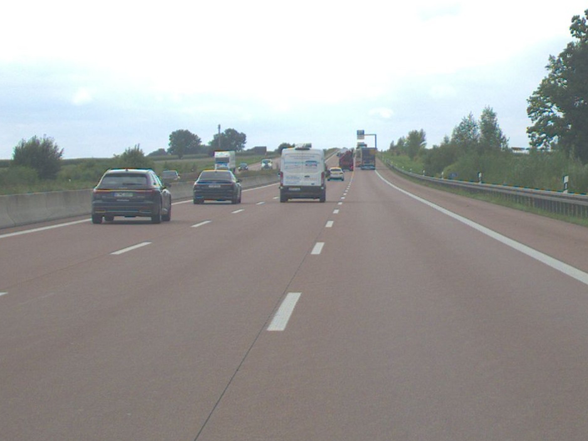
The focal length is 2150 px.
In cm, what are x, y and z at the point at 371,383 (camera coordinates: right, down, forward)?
(55, 115, 1519)

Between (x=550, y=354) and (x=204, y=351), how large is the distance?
2.83 m

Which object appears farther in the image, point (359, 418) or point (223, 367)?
point (223, 367)

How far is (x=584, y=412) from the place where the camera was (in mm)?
13340

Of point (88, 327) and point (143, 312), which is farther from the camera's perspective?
point (143, 312)

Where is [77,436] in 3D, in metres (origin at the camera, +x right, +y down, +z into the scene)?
(-1.22, 1.21, 12.26)

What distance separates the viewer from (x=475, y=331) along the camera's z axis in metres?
19.6

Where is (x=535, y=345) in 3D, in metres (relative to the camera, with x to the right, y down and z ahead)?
(2.05, 1.05, 18.22)

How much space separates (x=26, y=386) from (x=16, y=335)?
4287 millimetres

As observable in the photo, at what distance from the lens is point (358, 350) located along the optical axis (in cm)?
1792

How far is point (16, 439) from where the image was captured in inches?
476

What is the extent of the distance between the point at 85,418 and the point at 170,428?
81cm

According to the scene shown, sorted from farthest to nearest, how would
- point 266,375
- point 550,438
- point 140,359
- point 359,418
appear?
point 140,359, point 266,375, point 359,418, point 550,438

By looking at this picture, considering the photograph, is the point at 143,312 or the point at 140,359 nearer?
the point at 140,359

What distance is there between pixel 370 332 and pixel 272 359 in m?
2.67

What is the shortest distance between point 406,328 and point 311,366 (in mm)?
3839

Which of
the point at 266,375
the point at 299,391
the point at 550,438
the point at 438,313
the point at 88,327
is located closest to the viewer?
the point at 550,438

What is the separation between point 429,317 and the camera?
21568 mm

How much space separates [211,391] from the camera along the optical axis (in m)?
14.5

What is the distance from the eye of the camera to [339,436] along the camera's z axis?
12.3 m

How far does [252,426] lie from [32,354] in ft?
17.3

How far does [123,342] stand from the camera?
18.6m

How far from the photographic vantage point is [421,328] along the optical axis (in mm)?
20176
